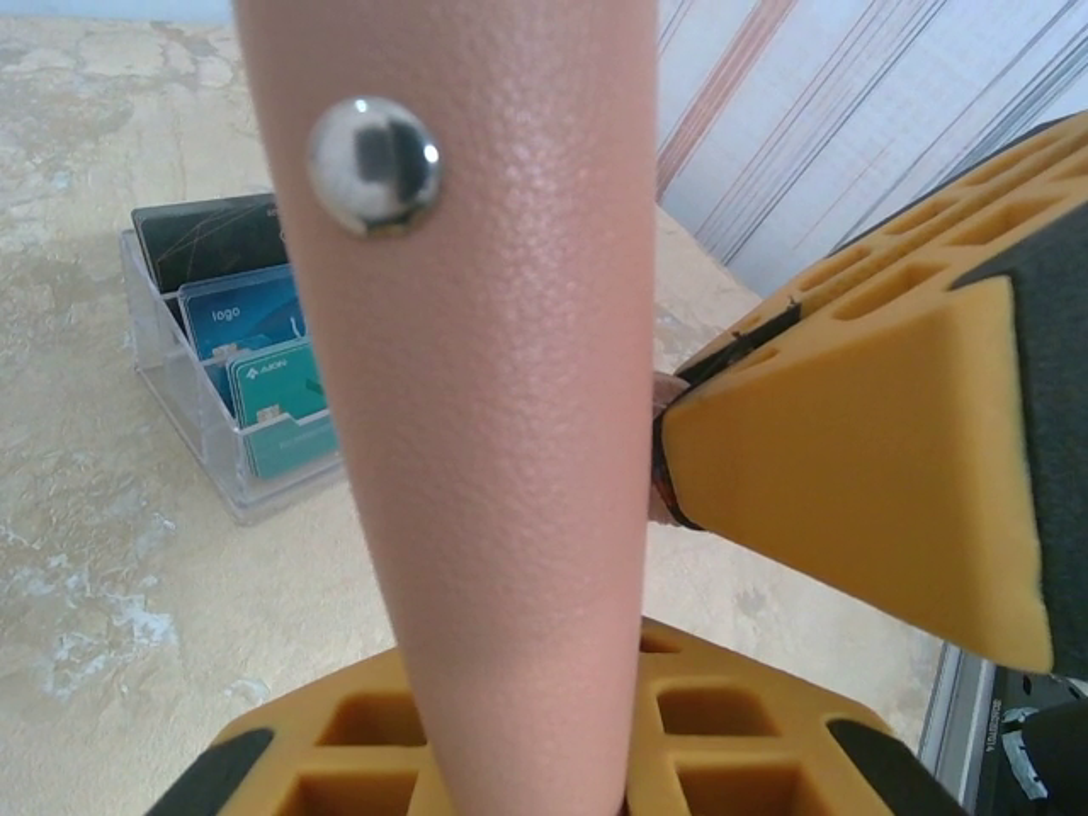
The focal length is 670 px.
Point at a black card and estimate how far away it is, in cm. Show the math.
Pixel: (225, 237)
Edges: (201, 201), (220, 275)
Apparent size = √((220 - 201)² + (275 - 201)²) = 76 px
Actual size ≈ 3.3 cm
Depth = focal length × actual size / apparent size = 670 × 3.3 / 76 = 29.1 cm
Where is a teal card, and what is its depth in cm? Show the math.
Pixel: (277, 378)
Edges: (265, 349), (298, 467)
Apparent size = √((298 - 265)² + (467 - 349)²) = 123 px
Actual size ≈ 5.6 cm
Depth = focal length × actual size / apparent size = 670 × 5.6 / 123 = 30.5 cm
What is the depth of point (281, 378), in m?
0.29
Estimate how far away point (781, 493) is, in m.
0.07
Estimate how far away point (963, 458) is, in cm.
5.5
